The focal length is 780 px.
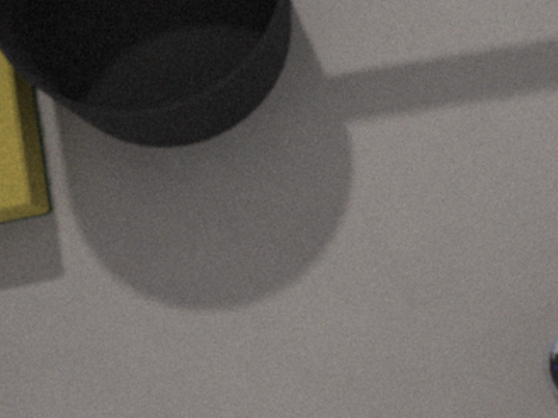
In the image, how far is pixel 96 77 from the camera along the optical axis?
511 mm

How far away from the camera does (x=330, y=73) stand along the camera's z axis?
0.507 meters

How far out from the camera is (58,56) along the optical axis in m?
0.514

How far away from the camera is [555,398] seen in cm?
47.4

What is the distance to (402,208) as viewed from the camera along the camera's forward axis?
0.493 m

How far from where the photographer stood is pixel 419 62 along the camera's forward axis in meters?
0.504

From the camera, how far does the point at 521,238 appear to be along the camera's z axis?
48.7 cm

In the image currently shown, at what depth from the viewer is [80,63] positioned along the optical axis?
0.513m

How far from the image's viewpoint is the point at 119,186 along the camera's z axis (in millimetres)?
505
